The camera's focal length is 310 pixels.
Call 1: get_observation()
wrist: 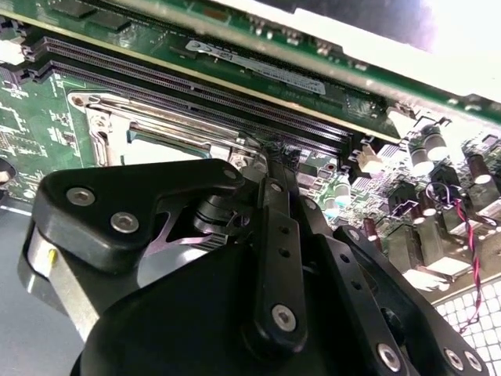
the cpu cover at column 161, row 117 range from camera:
14.4 cm
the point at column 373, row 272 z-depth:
10.5 cm
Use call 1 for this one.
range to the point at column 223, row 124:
14.1 cm
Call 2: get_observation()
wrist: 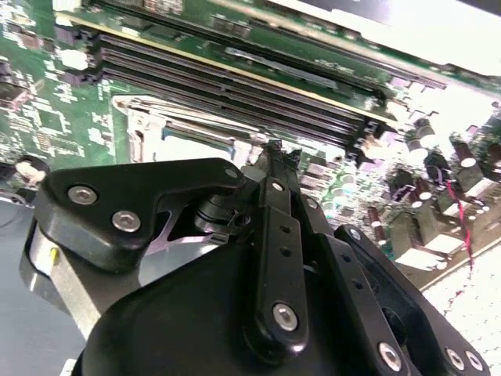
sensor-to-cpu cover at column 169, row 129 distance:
17.3 cm
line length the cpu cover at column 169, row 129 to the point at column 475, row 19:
14.4 cm
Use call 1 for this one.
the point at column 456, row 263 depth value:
15.3 cm
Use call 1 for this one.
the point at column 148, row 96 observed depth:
13.6 cm
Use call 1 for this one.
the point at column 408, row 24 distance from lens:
3.8 cm
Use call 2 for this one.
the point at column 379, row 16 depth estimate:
6.3 cm
